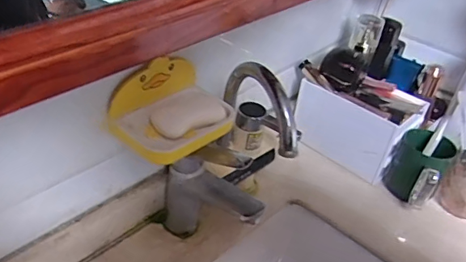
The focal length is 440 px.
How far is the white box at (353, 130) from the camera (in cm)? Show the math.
Edge pixels: (303, 79), (416, 127)
Real size ≈ 21.5 cm
Apparent size = √((416 - 303)² + (127 - 79)²) = 123 px
Depth = focal length · real size / apparent size = 440 · 21.5 / 123 = 76.9 cm
